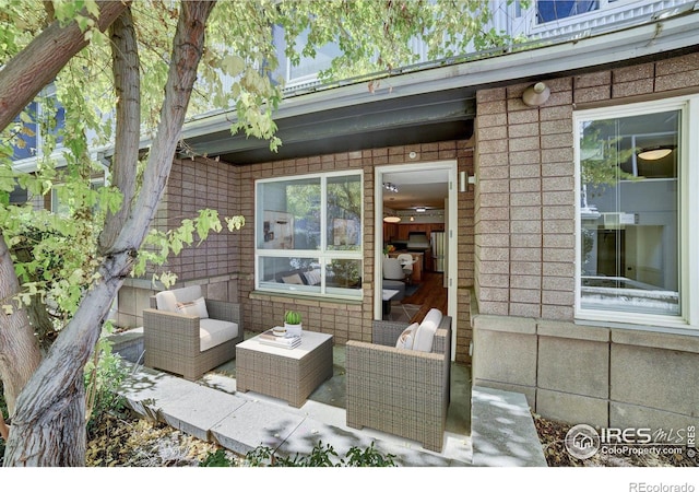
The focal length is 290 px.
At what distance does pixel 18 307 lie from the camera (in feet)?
4.32

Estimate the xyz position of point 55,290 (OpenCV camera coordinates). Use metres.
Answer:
(-1.47, 0.22, 1.44)

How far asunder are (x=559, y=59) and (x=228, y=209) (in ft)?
15.5

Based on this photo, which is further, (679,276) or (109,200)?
(679,276)

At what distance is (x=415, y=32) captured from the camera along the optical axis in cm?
280

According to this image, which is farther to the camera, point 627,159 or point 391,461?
point 627,159

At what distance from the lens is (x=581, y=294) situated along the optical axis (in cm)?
232

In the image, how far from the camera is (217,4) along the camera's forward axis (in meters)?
1.91

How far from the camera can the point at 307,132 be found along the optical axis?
3.33 metres

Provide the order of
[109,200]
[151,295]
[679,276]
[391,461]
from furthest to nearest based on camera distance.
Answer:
[151,295], [679,276], [391,461], [109,200]

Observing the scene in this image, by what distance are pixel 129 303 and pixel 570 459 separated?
560cm

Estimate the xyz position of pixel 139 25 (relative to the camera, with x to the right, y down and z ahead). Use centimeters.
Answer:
(-158, -165, 216)

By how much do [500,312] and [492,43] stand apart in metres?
2.36

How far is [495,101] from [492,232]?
3.58 feet

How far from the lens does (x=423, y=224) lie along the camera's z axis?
43.0ft

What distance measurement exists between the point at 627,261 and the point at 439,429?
1.99 metres

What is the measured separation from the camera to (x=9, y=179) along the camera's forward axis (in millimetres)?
1181

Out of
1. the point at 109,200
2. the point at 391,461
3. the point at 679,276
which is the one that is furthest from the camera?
the point at 679,276

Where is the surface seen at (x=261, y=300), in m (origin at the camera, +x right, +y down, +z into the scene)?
(-1.50, 0.92, 4.91)

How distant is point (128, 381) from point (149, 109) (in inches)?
98.6

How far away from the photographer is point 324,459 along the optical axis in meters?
1.70

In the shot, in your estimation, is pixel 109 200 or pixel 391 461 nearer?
pixel 109 200

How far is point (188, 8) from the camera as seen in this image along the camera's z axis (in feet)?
4.38
